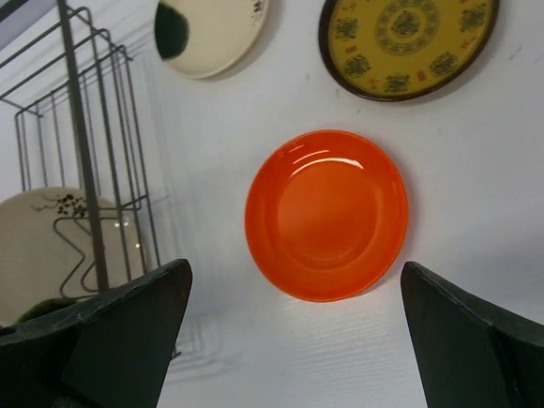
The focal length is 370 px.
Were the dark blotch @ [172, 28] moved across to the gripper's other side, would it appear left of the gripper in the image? no
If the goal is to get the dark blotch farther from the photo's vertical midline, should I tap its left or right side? right
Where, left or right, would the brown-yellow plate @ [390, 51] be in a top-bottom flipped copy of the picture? right
